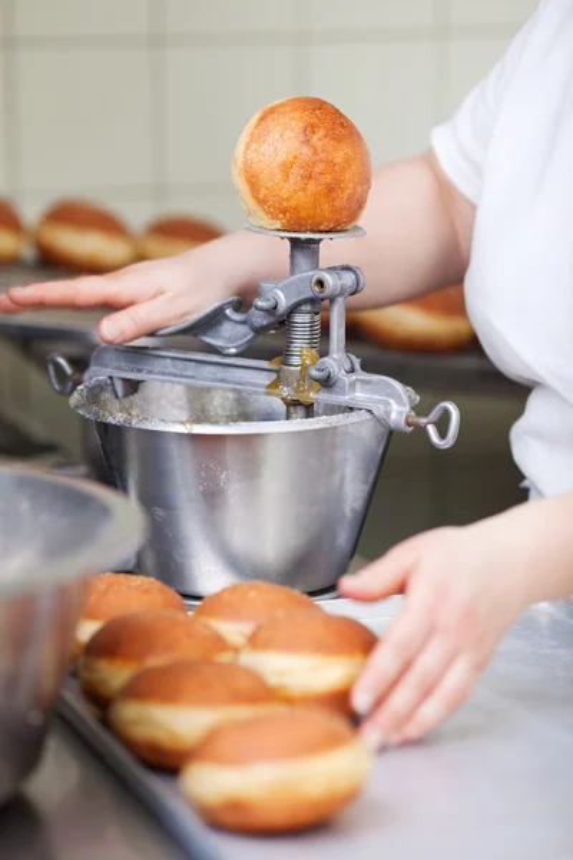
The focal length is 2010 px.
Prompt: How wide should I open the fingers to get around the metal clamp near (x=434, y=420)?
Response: 0.03 meters

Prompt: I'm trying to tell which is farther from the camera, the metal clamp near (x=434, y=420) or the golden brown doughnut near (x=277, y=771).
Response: The metal clamp

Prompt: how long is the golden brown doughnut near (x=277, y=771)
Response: 0.09 meters

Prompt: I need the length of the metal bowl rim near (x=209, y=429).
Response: 0.19 meters

